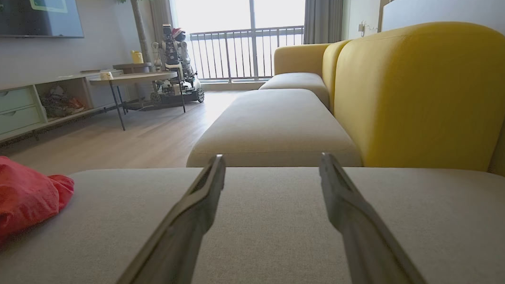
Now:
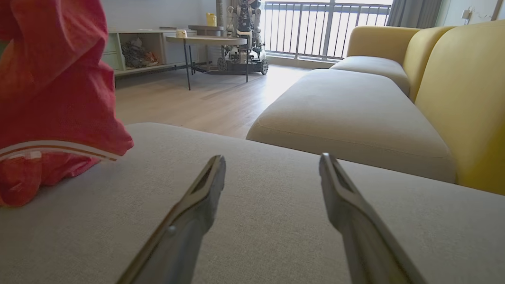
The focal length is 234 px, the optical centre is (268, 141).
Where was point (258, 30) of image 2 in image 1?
[187, 61]
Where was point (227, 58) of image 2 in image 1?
[160, 91]
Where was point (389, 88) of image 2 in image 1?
[307, 100]
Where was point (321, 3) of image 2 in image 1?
[243, 30]
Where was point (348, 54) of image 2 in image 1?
[275, 73]
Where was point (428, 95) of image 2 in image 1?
[340, 99]
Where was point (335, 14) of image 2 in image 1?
[257, 38]
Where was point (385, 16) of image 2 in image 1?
[301, 35]
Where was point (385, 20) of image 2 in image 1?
[302, 39]
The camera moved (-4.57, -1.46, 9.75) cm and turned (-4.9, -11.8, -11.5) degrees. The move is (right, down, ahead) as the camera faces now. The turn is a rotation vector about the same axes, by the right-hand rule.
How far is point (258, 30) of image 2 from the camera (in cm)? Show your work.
In image 1: (187, 61)
Lens distortion: small
With the camera's turn undone = (187, 61) rotated by (4.9, 11.8, 11.5) degrees = (255, 32)
Shift in x = 255 - 258 = -3 px, too small to triangulate
Depth by eye ≈ 294.7 cm
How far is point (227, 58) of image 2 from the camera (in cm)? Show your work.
In image 1: (160, 91)
Lens distortion: small
With the camera's turn undone = (160, 91) rotated by (4.9, 11.8, 11.5) degrees = (225, 58)
Shift in x = 225 - 227 = -2 px, too small to triangulate
Depth by eye ≈ 314.7 cm
